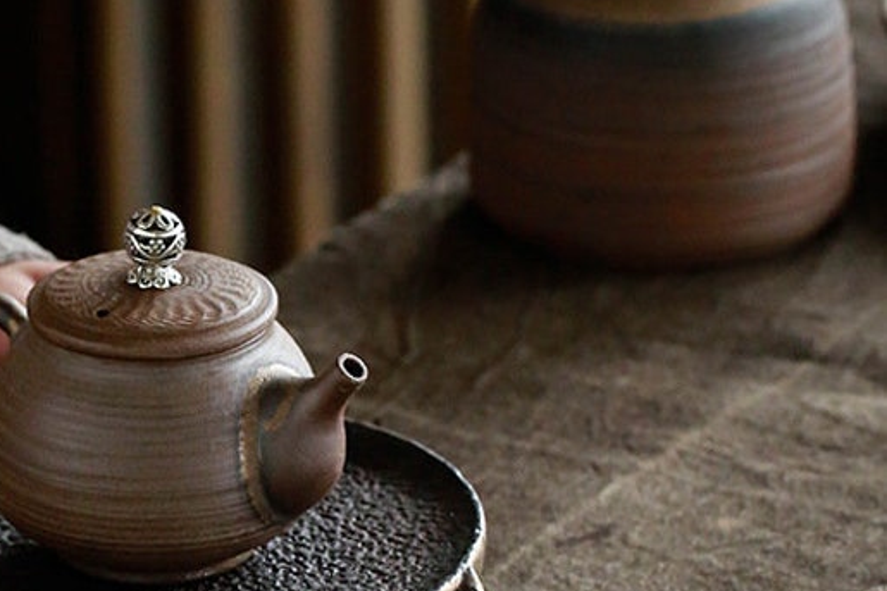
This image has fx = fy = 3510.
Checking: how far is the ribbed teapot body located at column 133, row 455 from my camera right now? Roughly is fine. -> 100 cm.
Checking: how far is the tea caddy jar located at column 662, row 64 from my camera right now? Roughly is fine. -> 134 cm.
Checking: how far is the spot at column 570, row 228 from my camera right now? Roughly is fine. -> 138 cm.
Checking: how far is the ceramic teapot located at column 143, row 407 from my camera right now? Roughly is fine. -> 100 cm.
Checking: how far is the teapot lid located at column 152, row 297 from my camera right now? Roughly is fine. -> 102 cm.
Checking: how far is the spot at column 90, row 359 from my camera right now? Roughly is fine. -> 101 cm.
